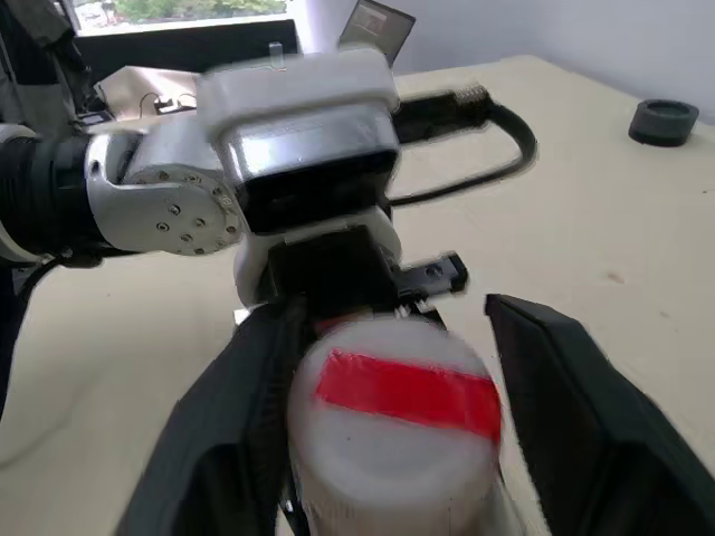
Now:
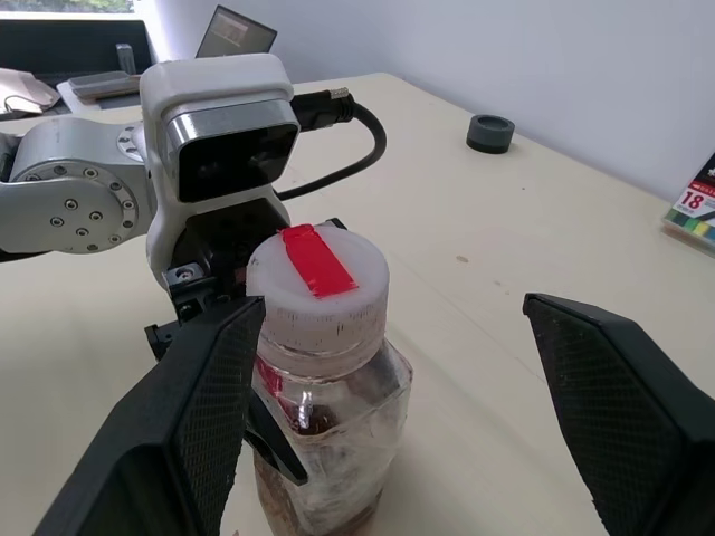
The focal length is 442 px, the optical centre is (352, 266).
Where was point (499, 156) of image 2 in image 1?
[675, 150]
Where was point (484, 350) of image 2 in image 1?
hidden
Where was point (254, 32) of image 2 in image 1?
[393, 21]
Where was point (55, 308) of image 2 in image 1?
[183, 299]
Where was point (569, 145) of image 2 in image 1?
out of view
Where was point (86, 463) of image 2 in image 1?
on the gripper
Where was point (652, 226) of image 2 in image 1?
out of view
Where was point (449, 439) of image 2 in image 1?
hidden
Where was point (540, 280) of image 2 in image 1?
out of view
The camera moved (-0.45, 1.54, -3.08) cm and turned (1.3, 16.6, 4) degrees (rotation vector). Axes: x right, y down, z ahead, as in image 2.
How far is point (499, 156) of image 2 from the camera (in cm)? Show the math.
Match in image 1: (675, 150)
Lens distortion: small
Corrected for the turn = (675, 150) rotated by (-1.3, -16.6, -4) degrees = (501, 161)
Shift in y = 161 − 156 = 5 px, too small to triangulate
Estimated depth ≈ 66.0 cm
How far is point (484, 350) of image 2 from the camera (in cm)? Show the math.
Match in image 1: hidden, so can't triangulate
Estimated depth ≈ 34.4 cm
